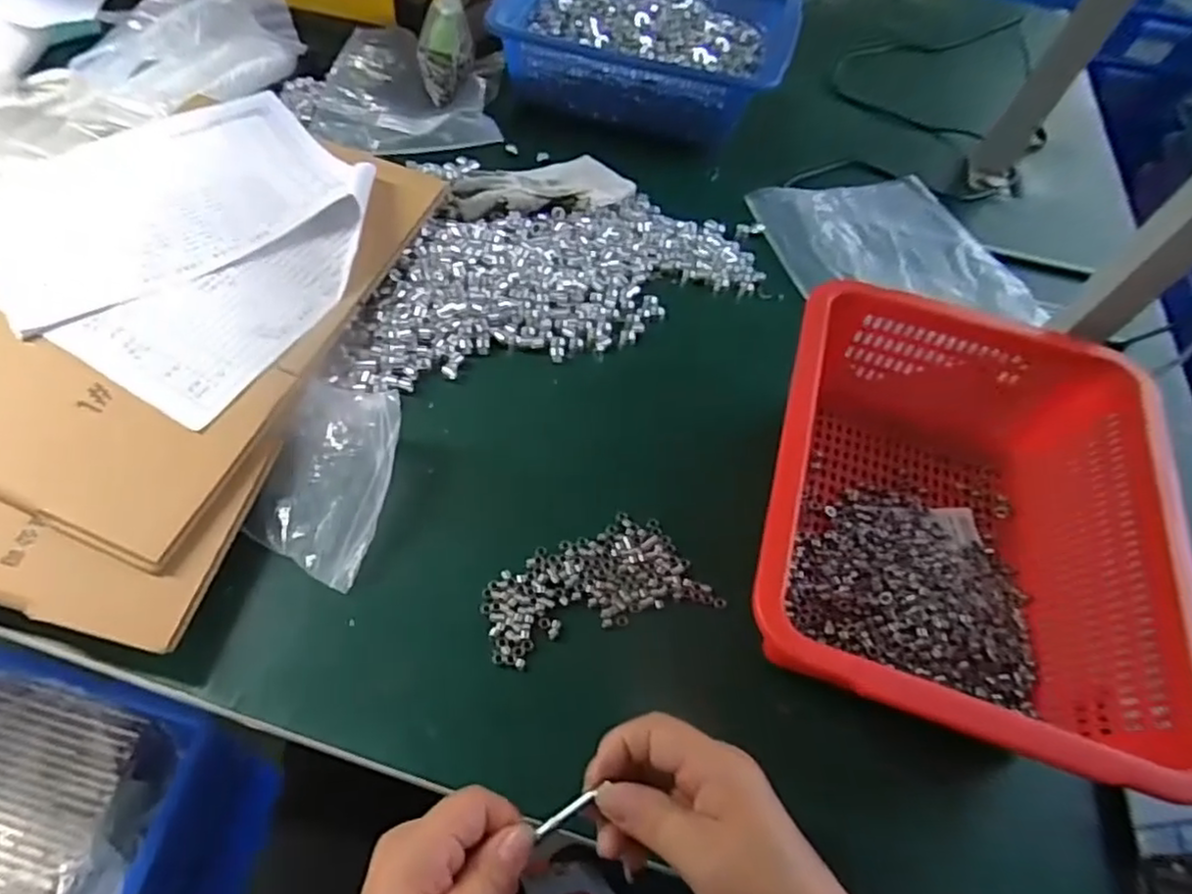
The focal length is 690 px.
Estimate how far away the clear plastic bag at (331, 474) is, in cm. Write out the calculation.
Opposite edges: (393, 392), (310, 576)
Actual size ≈ 14.2 cm
Apparent size = √((393 - 310)² + (576 - 392)²) = 202 px
Distance = focal length · actual size / apparent size = 690 · 14.2 / 202 = 48.5 cm
